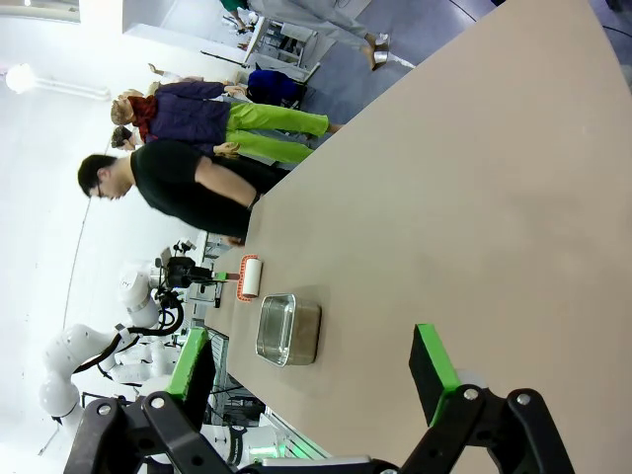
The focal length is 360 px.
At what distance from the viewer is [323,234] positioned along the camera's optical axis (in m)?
0.68

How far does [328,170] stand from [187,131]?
158.2 cm

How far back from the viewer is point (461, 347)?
1.071 ft

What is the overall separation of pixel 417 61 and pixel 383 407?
2.15 metres

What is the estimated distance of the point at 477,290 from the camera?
32.7 centimetres

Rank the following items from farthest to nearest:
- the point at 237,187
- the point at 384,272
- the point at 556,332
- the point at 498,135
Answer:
the point at 237,187, the point at 384,272, the point at 498,135, the point at 556,332

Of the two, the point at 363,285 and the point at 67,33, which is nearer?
the point at 363,285

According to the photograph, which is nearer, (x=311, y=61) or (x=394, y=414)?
(x=394, y=414)

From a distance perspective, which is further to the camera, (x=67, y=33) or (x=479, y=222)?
(x=67, y=33)

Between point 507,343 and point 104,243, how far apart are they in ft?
15.94

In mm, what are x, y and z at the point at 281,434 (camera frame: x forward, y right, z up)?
(954, -104, -562)

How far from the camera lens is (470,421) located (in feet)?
0.27

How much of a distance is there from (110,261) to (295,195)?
165.99 inches

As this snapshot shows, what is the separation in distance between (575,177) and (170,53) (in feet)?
15.76

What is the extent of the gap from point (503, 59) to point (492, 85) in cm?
3.7

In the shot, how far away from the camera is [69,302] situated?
381.7 cm

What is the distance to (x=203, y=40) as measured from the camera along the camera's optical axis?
3908 millimetres

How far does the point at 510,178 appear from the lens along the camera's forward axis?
12.50 inches

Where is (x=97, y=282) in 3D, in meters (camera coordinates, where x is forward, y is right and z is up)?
(4.030, -2.845, -0.510)

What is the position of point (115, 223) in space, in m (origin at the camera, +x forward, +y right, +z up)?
(4.231, -2.671, 0.262)

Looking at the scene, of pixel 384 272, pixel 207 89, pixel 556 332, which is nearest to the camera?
pixel 556 332

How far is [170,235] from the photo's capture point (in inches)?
179.37

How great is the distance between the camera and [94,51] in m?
3.64
